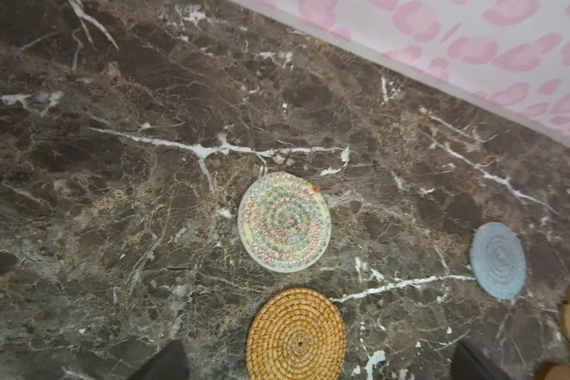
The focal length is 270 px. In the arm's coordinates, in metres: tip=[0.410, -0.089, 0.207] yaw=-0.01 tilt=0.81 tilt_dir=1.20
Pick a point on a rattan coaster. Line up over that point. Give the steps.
Rattan coaster: at (296, 347)
Where the gripper would land: (245, 310)
Error right in the image ≈ 0.053 m
Error up in the image ≈ -0.034 m
Image right, in the arm's axes = (cos(yaw), sin(yaw)) = (cos(-0.01), sin(-0.01)) = (1.000, -0.010)
Image up, in the arm's axes = (-sin(yaw), cos(yaw)) = (0.010, 1.000)
Move = error right × image right + error up × image up = 0.053 × (1.000, -0.010) + (-0.034) × (0.010, 1.000) = (0.053, -0.035) m
Goal = tip + move = (0.410, -0.089) + (0.053, -0.035) = (0.463, -0.124) m
Distance to move = √(0.053² + (-0.035)²) = 0.064 m
Lined up already (within 0.02 m)? 0.064 ≥ 0.02, so no
